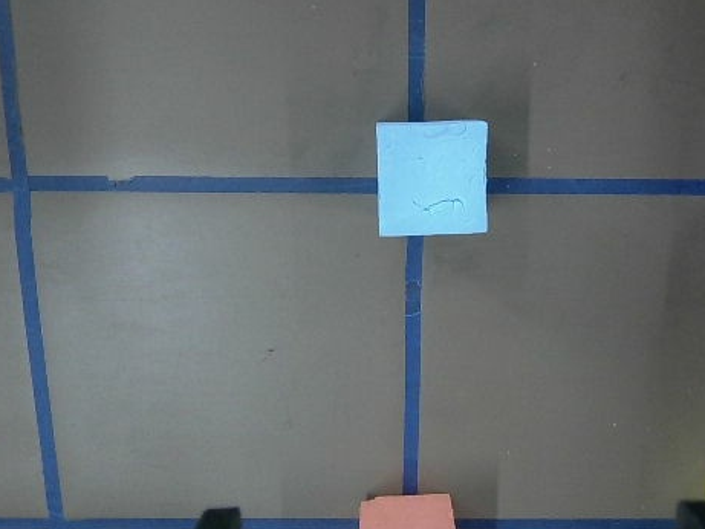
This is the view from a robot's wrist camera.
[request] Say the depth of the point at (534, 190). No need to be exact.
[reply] I'd estimate 44 centimetres.
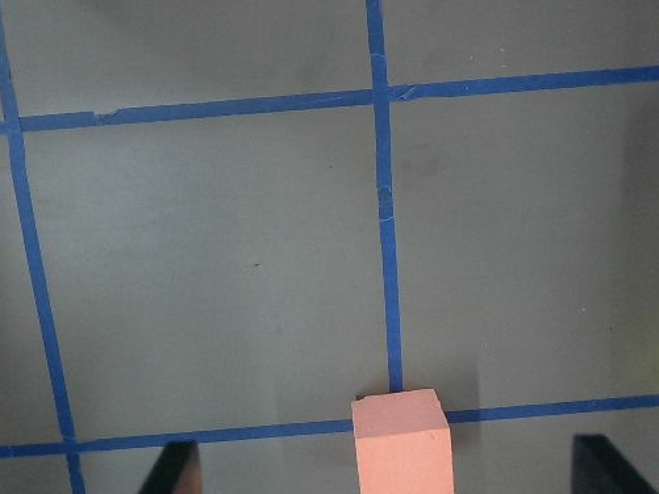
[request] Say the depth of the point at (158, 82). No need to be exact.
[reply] I'd estimate 40 centimetres.
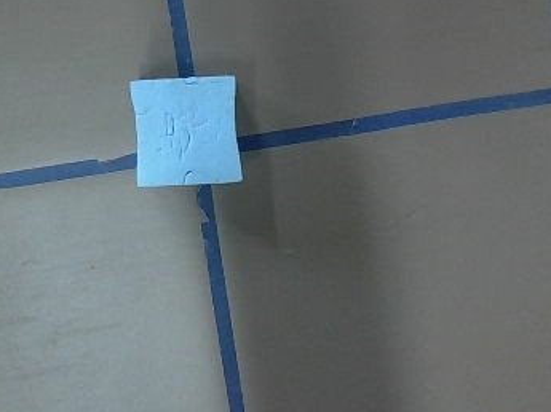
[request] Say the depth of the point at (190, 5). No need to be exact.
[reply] I'd estimate 45 centimetres.
